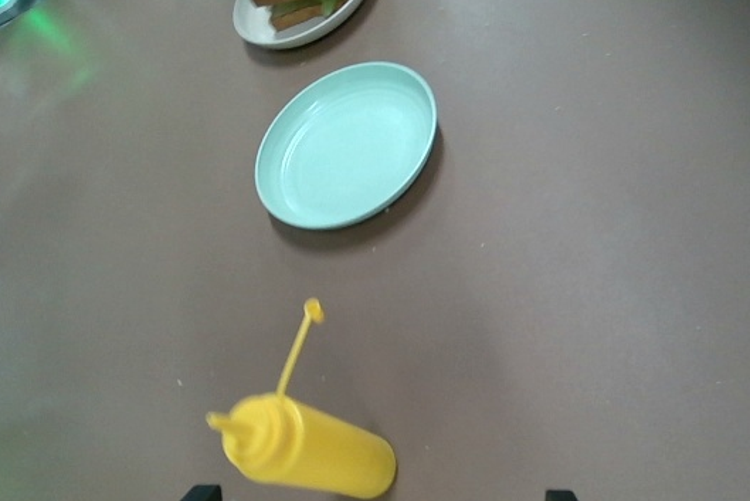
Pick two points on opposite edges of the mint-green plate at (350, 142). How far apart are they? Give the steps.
Physical size ≈ 19.7 cm
Edges: (277, 217), (418, 75)
Size in pixels = √((418 - 277)² + (217 - 75)²) = 200 px
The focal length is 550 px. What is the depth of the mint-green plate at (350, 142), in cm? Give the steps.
Depth = focal length · physical size / size in pixels = 550 · 19.7 / 200 = 54.2 cm
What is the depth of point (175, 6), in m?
0.819
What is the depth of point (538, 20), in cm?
54.9
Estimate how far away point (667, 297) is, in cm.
39.4
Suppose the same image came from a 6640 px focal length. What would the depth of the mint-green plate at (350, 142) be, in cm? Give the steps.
Depth = focal length · physical size / size in pixels = 6640 · 19.7 / 200 = 654.0 cm
